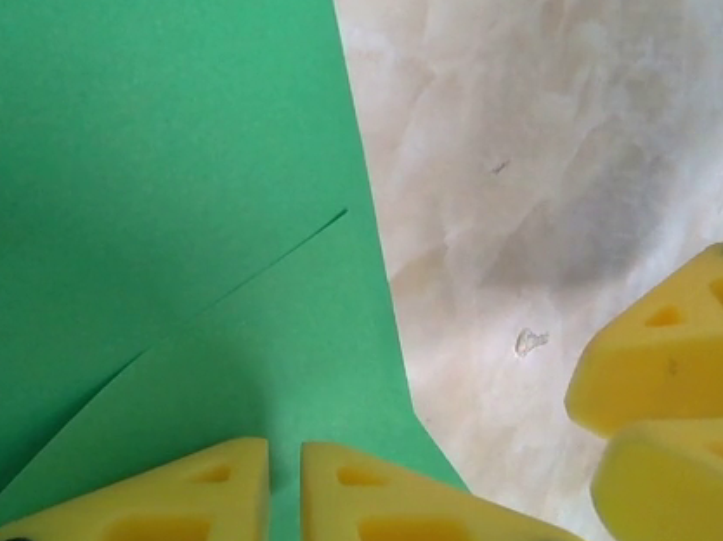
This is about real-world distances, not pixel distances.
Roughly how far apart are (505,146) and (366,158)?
3.8 cm

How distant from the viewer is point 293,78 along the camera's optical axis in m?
0.088

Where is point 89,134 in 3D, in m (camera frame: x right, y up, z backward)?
(-0.029, 0.014, -0.068)

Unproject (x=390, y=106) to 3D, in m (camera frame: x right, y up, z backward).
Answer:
(0.004, 0.025, -0.104)

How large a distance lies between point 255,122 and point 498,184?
0.061 m

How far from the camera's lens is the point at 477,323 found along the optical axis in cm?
13.6

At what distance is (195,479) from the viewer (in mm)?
79

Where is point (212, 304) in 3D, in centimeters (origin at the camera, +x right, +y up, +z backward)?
(-1.9, -0.4, -8.6)

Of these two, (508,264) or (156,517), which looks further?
(508,264)

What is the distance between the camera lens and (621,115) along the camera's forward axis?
164mm

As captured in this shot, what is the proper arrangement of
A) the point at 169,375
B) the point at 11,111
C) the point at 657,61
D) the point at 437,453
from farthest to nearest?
the point at 657,61 → the point at 437,453 → the point at 169,375 → the point at 11,111

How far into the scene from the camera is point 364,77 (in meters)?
0.098

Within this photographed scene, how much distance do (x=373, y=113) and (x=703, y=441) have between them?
0.058 meters

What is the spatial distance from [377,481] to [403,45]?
62mm

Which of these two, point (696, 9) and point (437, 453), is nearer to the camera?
point (437, 453)

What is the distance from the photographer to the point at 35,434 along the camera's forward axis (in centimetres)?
7.1

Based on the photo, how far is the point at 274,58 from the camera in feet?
0.278

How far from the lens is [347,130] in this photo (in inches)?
3.84

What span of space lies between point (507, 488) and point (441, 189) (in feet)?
0.260

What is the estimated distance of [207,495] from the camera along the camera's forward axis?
73 mm

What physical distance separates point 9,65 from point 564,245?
124 millimetres

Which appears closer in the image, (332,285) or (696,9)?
(332,285)

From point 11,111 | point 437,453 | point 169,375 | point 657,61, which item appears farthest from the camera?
point 657,61
